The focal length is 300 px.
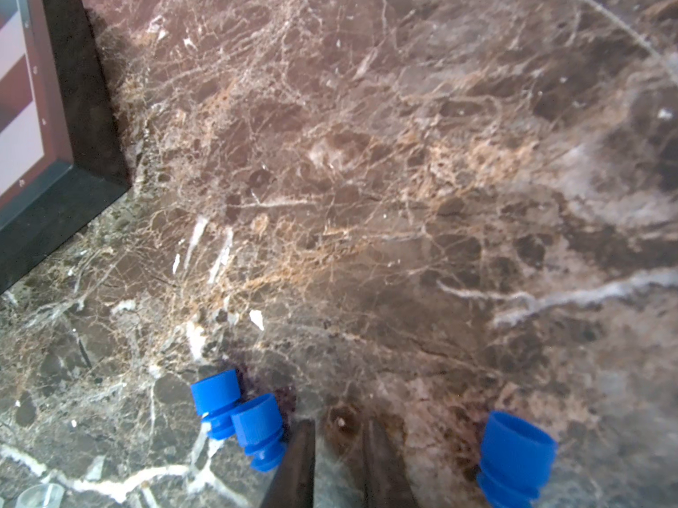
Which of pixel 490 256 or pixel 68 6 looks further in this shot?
pixel 68 6

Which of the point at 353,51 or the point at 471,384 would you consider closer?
the point at 471,384

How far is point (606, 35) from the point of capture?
9.7cm

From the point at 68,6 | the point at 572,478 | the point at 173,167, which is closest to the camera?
the point at 572,478

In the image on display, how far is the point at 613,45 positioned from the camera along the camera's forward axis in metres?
0.096

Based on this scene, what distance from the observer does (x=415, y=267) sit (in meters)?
0.103

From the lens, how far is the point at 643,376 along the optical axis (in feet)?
0.261

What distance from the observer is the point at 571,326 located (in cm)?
8.6

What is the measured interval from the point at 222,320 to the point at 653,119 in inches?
6.19

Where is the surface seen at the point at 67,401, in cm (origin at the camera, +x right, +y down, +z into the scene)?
(-13.4, 6.8, 14.3)

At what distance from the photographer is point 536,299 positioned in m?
0.090

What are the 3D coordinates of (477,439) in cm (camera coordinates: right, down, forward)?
(4.1, 5.2, 8.8)

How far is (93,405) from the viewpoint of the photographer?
138 millimetres

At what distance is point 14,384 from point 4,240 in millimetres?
75

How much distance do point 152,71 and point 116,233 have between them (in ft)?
0.279

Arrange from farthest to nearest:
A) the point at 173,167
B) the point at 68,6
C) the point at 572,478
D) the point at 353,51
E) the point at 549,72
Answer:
the point at 68,6
the point at 173,167
the point at 353,51
the point at 549,72
the point at 572,478

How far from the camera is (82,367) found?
5.67 inches

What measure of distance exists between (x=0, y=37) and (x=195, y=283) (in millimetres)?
176

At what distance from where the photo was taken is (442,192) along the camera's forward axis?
0.104 meters

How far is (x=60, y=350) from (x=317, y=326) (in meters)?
0.144

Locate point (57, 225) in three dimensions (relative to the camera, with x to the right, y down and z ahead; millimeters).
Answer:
(-144, -13, 150)

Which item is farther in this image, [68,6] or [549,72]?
[68,6]

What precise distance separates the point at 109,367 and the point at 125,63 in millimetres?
157
